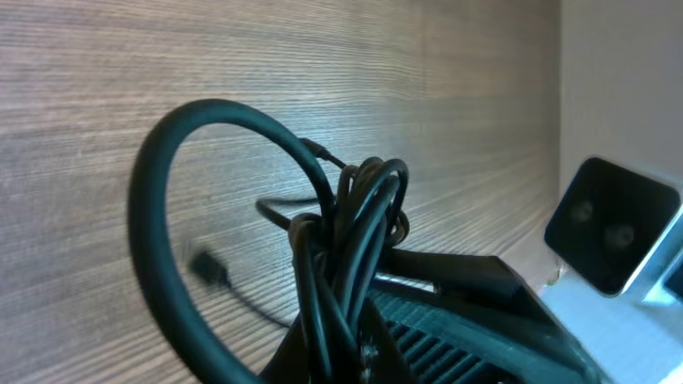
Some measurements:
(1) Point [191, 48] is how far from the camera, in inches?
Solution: ~8.8 in.
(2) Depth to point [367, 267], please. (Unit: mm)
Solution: ~101 mm.
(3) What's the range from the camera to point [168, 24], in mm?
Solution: ~212 mm.
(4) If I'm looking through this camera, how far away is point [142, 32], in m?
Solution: ~0.204 m.
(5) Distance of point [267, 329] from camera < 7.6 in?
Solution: No.
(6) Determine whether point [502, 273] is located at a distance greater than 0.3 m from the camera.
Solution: No.
